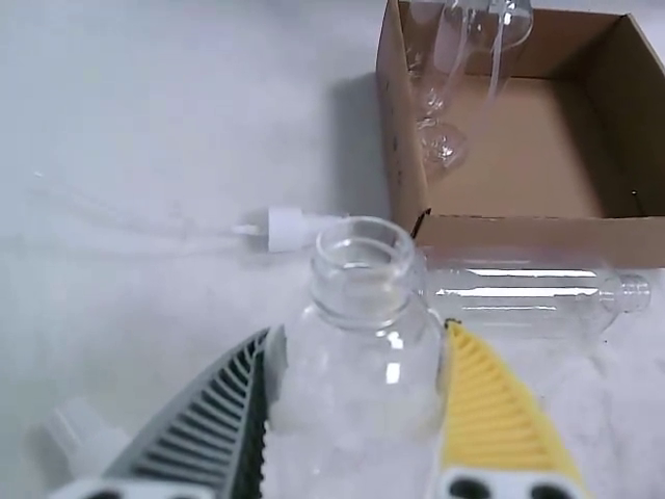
Looking at the image, the cardboard box @ (562, 176) is positioned relative to the bottle @ (530, 300) in this vertical direction: up.
The direction the cardboard box @ (562, 176) must move sideways to be horizontally centred in the image is left.
Centring the bottle @ (530, 300) horizontally in the photo means moving it to the left.
